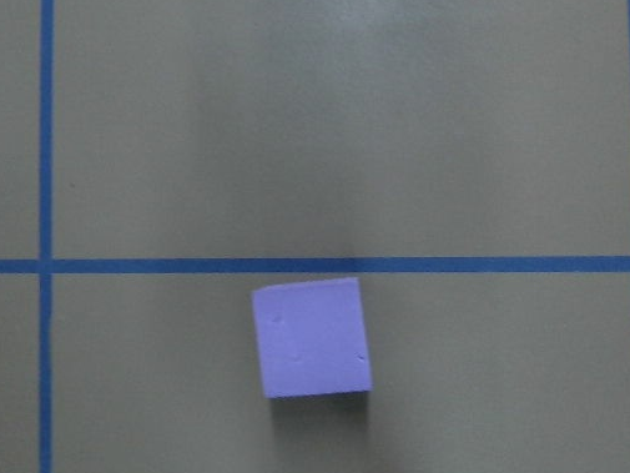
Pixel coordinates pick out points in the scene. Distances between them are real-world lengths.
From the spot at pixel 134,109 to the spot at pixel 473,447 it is 34 centimetres.
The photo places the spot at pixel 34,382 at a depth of 42 centimetres.
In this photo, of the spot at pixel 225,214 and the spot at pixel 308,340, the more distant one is the spot at pixel 225,214.
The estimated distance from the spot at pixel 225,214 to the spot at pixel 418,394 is 18 centimetres.
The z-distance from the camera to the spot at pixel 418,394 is 39 centimetres.
